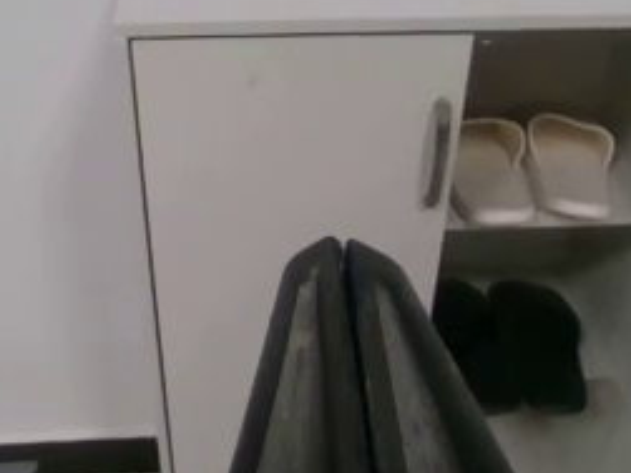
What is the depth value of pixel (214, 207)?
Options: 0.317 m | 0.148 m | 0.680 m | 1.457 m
0.680 m
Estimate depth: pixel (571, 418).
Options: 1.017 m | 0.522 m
1.017 m
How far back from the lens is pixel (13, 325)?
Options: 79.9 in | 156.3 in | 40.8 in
40.8 in
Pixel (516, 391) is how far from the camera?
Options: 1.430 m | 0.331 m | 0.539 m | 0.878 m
0.878 m
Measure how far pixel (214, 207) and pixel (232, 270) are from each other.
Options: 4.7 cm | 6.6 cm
6.6 cm
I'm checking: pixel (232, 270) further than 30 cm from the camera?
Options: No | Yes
Yes
